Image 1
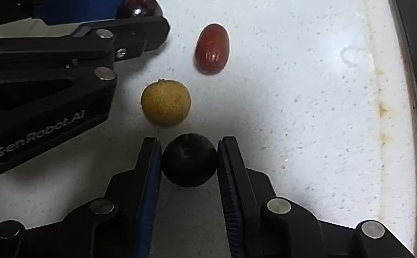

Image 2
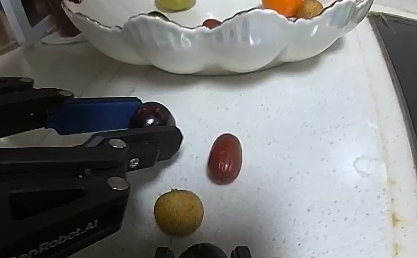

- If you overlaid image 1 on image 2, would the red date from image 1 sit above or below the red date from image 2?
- above
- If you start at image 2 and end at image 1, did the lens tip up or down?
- down
